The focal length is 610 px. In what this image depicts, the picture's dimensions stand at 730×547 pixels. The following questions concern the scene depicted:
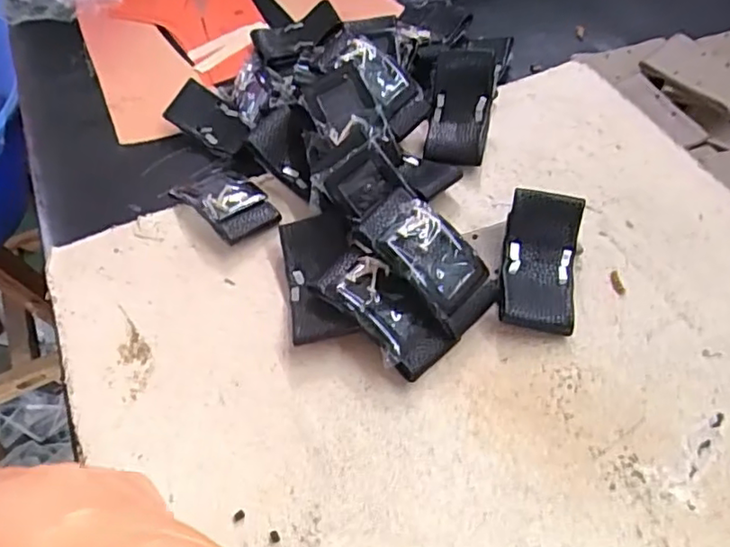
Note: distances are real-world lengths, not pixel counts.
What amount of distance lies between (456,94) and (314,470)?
0.20 metres

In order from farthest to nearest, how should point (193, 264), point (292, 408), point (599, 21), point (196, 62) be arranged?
point (599, 21)
point (196, 62)
point (193, 264)
point (292, 408)

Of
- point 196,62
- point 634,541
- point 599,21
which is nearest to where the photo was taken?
point 634,541

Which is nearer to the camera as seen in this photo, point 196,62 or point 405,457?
point 405,457

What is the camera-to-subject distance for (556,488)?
0.673 ft

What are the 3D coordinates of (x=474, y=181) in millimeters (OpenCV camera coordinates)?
(53, -44, 290)

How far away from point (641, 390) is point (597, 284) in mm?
48

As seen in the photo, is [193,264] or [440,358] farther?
[193,264]

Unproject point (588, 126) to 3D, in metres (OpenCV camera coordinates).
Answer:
(0.114, -0.075, 0.310)

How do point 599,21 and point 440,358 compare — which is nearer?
point 440,358

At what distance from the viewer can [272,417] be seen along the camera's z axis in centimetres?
22.8

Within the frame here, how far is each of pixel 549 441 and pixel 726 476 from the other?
0.191 feet

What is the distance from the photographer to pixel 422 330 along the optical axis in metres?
0.23

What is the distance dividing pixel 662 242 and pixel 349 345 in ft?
0.47

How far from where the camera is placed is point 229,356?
242 millimetres

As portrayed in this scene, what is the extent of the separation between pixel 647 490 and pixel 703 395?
0.04 meters

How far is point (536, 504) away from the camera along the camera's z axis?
204 mm

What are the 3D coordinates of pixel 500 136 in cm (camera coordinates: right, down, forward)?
(6.9, -7.0, 30.9)

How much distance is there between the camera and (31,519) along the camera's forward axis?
115 mm

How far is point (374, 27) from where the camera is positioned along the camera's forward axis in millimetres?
316

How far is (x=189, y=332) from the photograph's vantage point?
251 millimetres

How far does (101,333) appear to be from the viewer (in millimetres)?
255

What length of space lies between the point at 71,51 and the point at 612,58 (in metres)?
0.36
